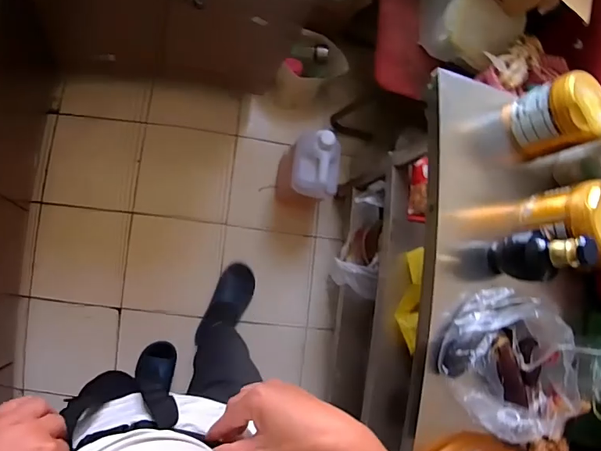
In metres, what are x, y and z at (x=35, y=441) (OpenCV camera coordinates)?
(-0.239, 0.195, 0.353)

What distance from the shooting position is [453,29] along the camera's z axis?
3.709 feet

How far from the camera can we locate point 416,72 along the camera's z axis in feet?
4.248

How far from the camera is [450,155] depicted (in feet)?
3.221

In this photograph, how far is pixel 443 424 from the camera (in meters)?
0.786

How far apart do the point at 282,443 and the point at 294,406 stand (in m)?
0.037

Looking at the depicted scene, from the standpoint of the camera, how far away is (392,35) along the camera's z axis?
127.8 cm

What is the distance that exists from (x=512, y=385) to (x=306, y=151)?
86.1cm

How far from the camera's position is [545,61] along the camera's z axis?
3.748 feet

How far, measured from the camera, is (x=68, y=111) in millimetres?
1396

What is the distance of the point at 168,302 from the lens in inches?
56.68

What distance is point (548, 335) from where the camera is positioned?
28.74 inches

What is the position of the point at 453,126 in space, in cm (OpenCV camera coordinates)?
(32.0, -20.8, 94.9)

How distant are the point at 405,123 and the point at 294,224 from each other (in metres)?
0.499

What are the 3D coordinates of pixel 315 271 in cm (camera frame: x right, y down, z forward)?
(5.1, 15.3, 158.8)
